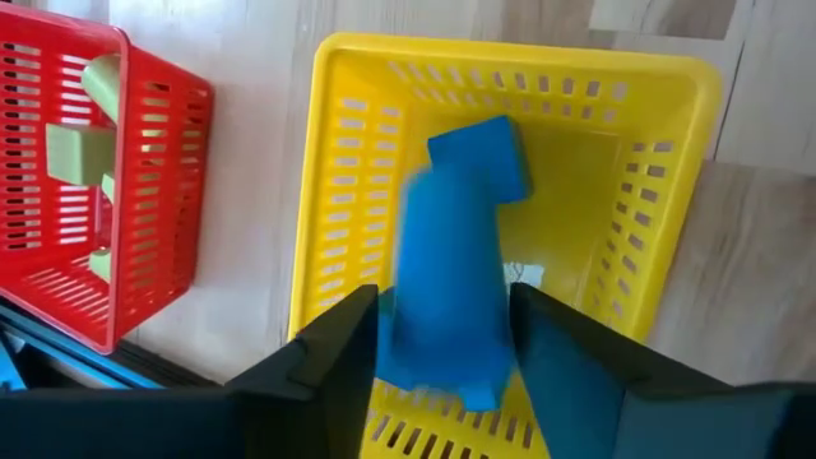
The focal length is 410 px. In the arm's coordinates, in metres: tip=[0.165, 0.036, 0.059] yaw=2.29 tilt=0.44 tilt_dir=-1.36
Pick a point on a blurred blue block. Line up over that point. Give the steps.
Blurred blue block: at (446, 300)
Spot straight below the gripper: (448, 305)
Gap right in the image ≈ 0.003 m
Gap up in the image ≈ 0.005 m
Image right, in the arm's axes = (cos(yaw), sin(yaw)) = (cos(2.29), sin(2.29)) = (-0.659, 0.752)
Image up, in the arm's axes = (-sin(yaw), cos(yaw)) = (-0.752, -0.659)
Move = gap right × image right + gap up × image up = 0.003 × (-0.659, 0.752) + 0.005 × (-0.752, -0.659) = (-0.006, -0.001) m
Goal = tip + move = (0.165, 0.036) + (-0.006, -0.001) = (0.159, 0.035) m
Distance to move = √((-0.006)² + (-0.001)²) = 0.006 m
Lined up already (within 0.02 m)? 0.006 < 0.02, so yes
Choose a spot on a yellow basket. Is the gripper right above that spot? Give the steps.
Yellow basket: at (663, 153)
Spot straight below the gripper: (448, 305)
Gap right in the image ≈ 0.053 m
Gap up in the image ≈ 0.040 m
Image right, in the arm's axes = (cos(yaw), sin(yaw)) = (cos(2.29), sin(2.29)) = (-0.659, 0.752)
Image up, in the arm's axes = (-sin(yaw), cos(yaw)) = (-0.752, -0.659)
Move = gap right × image right + gap up × image up = 0.053 × (-0.659, 0.752) + 0.040 × (-0.752, -0.659) = (-0.065, 0.013) m
Goal = tip + move = (0.165, 0.036) + (-0.065, 0.013) = (0.100, 0.049) m
Distance to move = √((-0.065)² + 0.013²) = 0.066 m
Lined up (within 0.02 m)? 0.066 ≥ 0.02, so no
